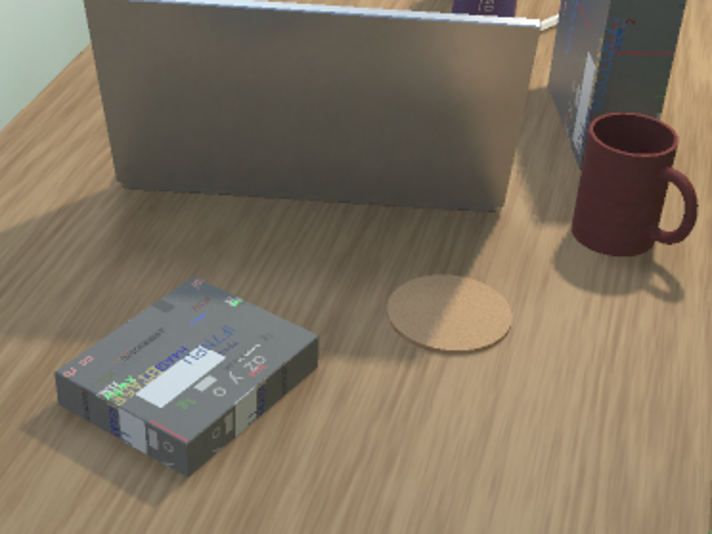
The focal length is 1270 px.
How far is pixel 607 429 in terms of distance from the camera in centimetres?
82.1

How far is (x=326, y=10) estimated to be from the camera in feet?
2.855

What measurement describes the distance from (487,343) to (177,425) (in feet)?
0.778

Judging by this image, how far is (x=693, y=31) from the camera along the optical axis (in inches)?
52.74

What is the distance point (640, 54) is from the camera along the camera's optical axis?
1.031 meters

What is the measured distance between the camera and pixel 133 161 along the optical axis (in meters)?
1.003

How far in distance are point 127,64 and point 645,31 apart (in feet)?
1.349

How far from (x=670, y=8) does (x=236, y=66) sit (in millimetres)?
354

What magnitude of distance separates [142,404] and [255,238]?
238 millimetres

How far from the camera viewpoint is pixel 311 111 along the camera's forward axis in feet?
3.108

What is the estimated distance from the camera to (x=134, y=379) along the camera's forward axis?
2.605ft

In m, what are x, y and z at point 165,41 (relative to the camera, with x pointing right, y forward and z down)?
(-0.133, 0.898, -0.158)

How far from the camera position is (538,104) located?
3.896 feet

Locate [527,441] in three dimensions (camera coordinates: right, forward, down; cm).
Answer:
(11.0, 80.8, 11.2)

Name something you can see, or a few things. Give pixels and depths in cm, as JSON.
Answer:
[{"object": "box", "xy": [188, 374], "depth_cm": 80.1}, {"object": "mug", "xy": [628, 186], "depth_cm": 95.0}, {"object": "coaster", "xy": [448, 314], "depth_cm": 90.7}]
